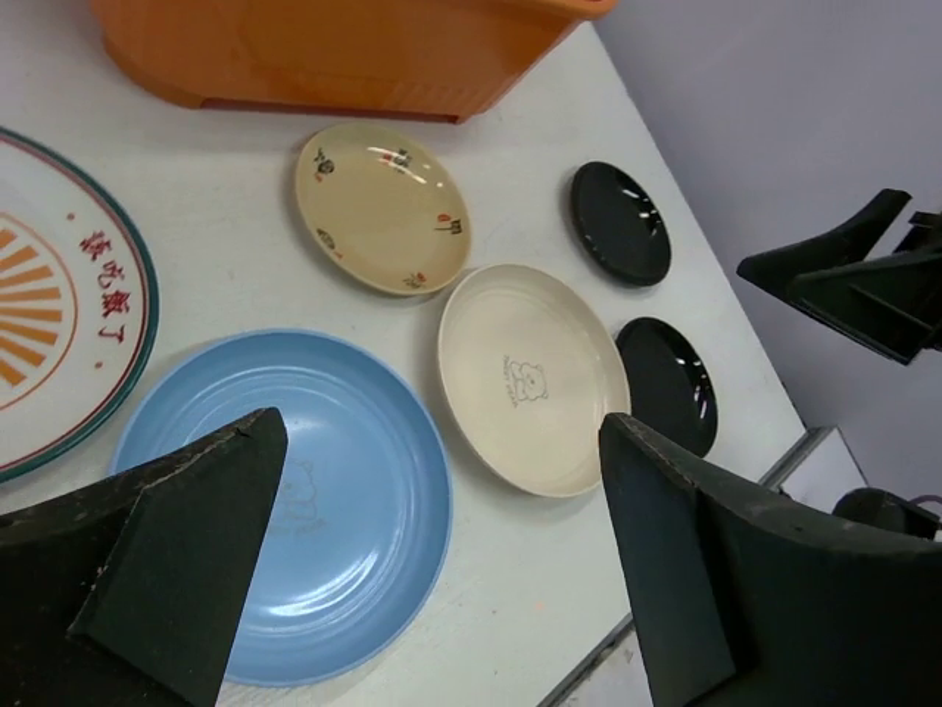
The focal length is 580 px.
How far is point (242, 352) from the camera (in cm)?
34.4
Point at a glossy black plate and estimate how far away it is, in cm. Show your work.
Location: (620, 224)
Opposite edges: (572, 178), (666, 272)
Apparent size = sqrt((666 - 572)**2 + (272 - 178)**2) = 133 px
Physical size ~ 15.0 cm
Depth = focal length * physical size / apparent size = 580 * 15.0 / 133 = 65.4 cm
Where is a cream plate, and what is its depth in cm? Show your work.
Location: (532, 368)
Opposite edges: (479, 270), (589, 490)
Apparent size = sqrt((589 - 479)**2 + (490 - 270)**2) = 246 px
Physical size ~ 20.1 cm
Depth = focal length * physical size / apparent size = 580 * 20.1 / 246 = 47.4 cm
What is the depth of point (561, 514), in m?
0.462
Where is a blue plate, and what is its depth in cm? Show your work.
Location: (355, 545)
Opposite edges: (214, 345), (384, 647)
Apparent size = sqrt((384 - 214)**2 + (647 - 345)**2) = 347 px
Physical size ~ 19.7 cm
Depth = focal length * physical size / apparent size = 580 * 19.7 / 347 = 32.9 cm
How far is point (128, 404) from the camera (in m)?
0.318
